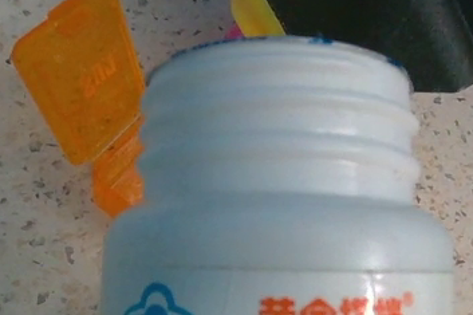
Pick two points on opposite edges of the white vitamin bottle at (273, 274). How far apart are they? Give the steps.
True size ≈ 3.9 cm
Edges: (102, 274), (452, 274)
Size in pixels = 452 - 102 = 350 px
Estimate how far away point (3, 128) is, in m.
0.151
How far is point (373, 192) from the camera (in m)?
0.055
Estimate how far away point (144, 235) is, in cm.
5.4
